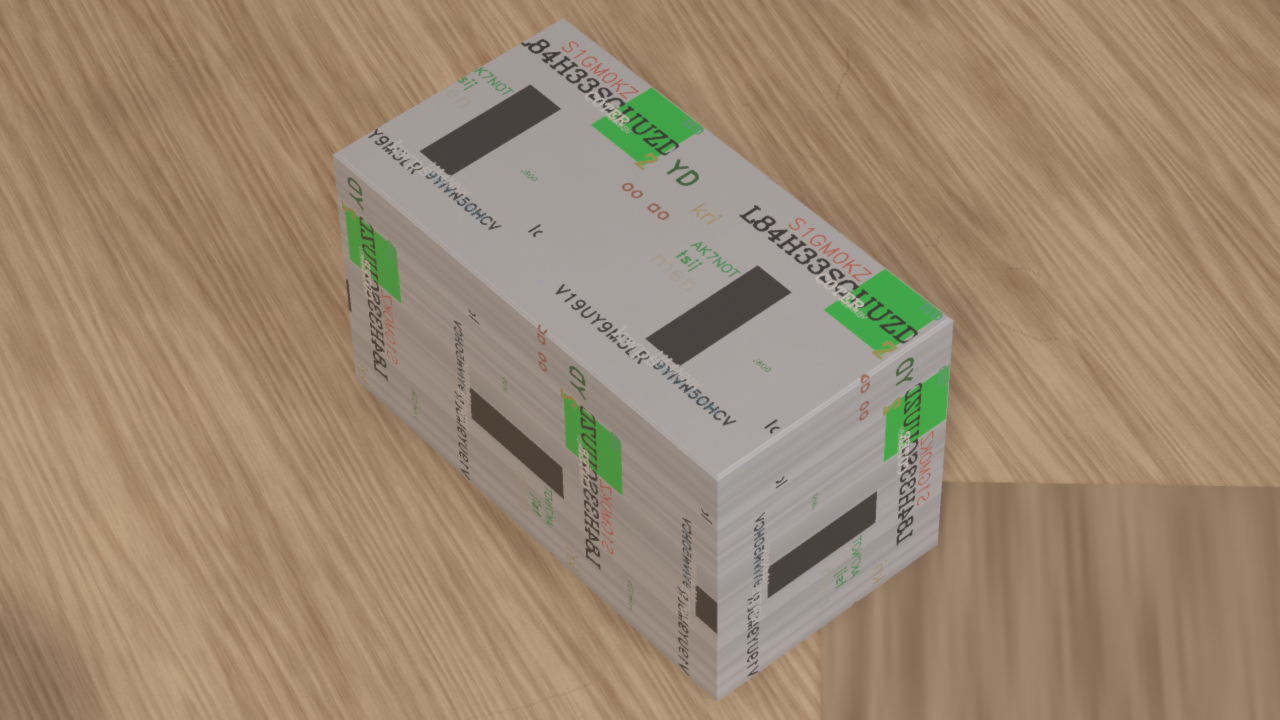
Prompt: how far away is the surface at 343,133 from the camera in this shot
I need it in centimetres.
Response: 91.9 cm

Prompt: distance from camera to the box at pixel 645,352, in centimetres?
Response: 76.5 cm

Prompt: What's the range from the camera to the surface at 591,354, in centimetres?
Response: 76.5 cm

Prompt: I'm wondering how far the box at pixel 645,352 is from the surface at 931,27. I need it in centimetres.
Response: 20.9 cm

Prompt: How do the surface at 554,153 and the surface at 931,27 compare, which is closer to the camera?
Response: the surface at 554,153

